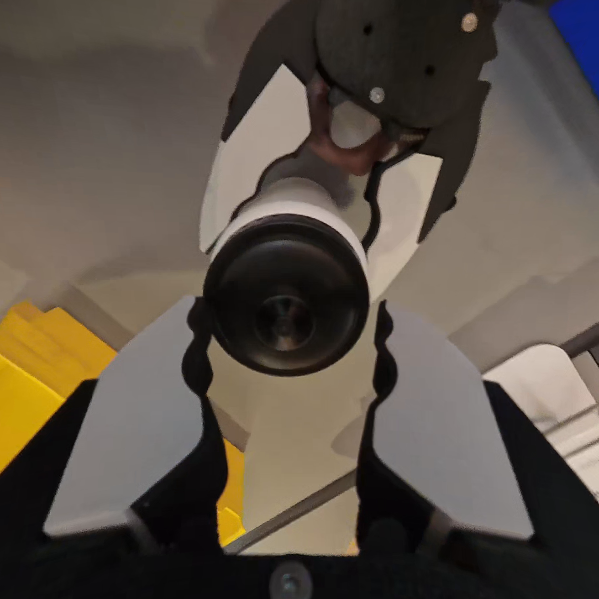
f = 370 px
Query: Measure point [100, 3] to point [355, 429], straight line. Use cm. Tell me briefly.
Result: roughly 44.5 cm
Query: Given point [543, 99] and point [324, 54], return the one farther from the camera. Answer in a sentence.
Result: It's point [543, 99].
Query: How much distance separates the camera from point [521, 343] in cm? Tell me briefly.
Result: Approximately 37.9 cm.
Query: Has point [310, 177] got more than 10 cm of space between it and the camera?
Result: Yes.
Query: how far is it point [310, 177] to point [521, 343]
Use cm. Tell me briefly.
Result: Approximately 27.1 cm.
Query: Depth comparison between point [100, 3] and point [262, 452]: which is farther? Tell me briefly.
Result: Looks like point [262, 452].
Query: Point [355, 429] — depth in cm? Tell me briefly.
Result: 42.3 cm or so.
